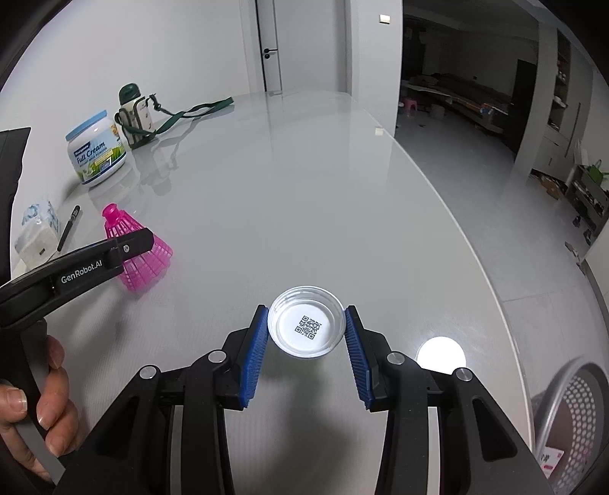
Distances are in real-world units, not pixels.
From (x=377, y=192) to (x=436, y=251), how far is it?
9.8cm

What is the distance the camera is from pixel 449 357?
0.127 metres

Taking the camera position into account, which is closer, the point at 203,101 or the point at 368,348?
the point at 368,348

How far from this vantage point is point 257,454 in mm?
98

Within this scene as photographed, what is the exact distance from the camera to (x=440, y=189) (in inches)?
60.56

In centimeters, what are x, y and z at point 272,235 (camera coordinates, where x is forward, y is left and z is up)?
(20.9, 2.9, 2.3)

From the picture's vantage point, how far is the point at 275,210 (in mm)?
232

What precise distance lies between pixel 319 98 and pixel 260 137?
371 millimetres

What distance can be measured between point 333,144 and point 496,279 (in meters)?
1.263

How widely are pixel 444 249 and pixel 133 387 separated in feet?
0.770

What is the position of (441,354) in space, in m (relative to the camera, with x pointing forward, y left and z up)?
(0.130, -0.092, -0.063)

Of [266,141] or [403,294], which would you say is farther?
[266,141]

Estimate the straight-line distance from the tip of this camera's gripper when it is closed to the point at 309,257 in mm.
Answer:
72

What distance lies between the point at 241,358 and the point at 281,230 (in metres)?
0.148

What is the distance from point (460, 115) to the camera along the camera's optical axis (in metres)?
3.391

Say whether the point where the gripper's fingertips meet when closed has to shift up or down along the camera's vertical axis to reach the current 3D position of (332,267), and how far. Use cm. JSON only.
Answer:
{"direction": "up", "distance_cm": 3.1}

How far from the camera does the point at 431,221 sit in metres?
0.213

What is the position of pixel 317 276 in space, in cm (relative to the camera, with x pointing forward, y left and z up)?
(17.8, -0.9, -1.2)

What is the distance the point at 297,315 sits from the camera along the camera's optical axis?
0.124m

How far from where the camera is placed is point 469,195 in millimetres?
1504

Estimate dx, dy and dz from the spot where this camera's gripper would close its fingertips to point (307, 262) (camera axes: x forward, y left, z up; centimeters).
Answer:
(5.8, 0.0, 3.5)

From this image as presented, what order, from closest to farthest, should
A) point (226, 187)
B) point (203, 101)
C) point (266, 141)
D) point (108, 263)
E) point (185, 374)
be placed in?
1. point (185, 374)
2. point (108, 263)
3. point (226, 187)
4. point (266, 141)
5. point (203, 101)

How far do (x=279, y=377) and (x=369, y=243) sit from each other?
0.429 feet

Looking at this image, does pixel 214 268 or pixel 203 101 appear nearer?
pixel 214 268

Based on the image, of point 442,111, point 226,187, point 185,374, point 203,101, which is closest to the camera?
point 185,374

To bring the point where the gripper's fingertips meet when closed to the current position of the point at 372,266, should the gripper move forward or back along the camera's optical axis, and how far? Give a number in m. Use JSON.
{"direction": "forward", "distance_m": 0.052}

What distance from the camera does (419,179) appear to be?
266 mm
